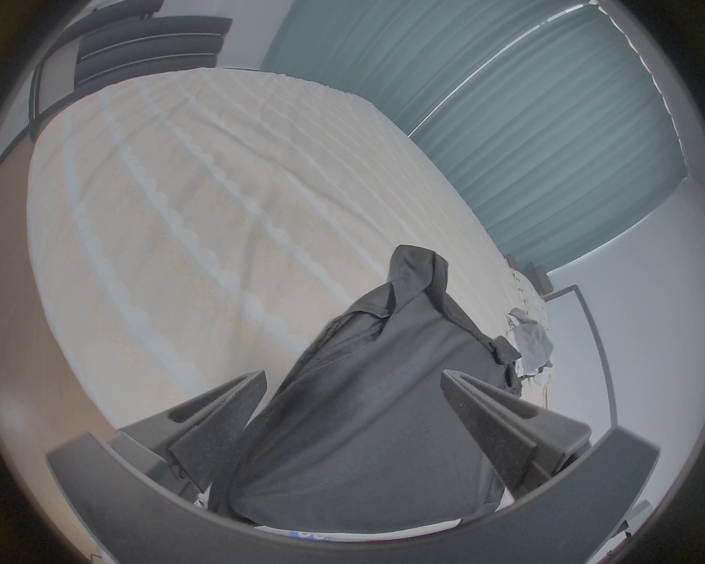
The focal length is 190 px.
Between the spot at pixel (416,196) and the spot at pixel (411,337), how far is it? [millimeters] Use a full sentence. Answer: The 3D distance between the spot at pixel (411,337) and the spot at pixel (416,196) comes to 409 mm.
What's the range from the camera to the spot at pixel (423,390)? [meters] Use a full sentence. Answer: From the viewpoint of this photo, the spot at pixel (423,390) is 0.218 m away.
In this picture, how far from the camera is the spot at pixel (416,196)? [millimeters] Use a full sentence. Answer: In this image, the depth of the spot at pixel (416,196) is roughly 489 mm.
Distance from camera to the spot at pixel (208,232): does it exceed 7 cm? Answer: Yes
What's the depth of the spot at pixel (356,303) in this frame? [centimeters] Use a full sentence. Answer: The spot at pixel (356,303) has a depth from the camera of 21.4 cm.
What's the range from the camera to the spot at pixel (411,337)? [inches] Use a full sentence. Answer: The spot at pixel (411,337) appears at a camera distance of 9.6 in.
